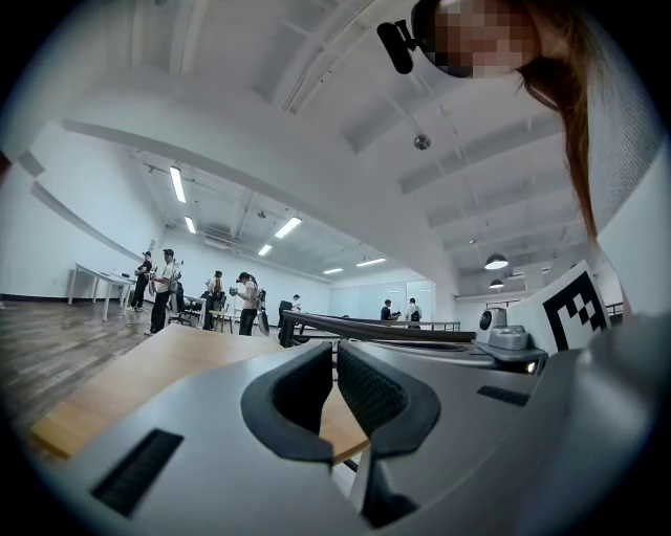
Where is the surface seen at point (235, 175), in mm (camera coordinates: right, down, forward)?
(-1029, -938, 1334)

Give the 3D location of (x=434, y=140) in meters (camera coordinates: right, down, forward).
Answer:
(1.810, -2.318, 2.173)

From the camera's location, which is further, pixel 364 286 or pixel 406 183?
pixel 364 286

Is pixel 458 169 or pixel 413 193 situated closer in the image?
pixel 458 169

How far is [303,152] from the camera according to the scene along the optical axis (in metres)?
1.79

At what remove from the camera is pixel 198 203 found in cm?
377.1

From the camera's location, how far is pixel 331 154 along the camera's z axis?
211.1cm

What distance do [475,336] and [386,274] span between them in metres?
5.57

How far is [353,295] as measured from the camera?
18.941 ft

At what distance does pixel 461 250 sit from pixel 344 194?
5.49m

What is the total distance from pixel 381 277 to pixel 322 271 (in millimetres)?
2312

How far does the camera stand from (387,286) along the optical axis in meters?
5.55

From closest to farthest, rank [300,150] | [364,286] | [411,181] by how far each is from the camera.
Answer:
[300,150]
[411,181]
[364,286]

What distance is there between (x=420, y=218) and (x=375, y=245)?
7.650 feet

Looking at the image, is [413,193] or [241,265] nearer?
[413,193]

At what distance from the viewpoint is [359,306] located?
556.5 centimetres

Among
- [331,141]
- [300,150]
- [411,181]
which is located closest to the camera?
[300,150]

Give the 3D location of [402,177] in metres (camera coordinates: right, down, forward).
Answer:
(1.503, -2.035, 3.177)

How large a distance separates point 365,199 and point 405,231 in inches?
52.81

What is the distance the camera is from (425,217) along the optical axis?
13.781ft

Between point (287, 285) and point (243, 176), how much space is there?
505.5 centimetres

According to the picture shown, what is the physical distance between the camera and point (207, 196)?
3.50 meters

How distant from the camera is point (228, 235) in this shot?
5481mm
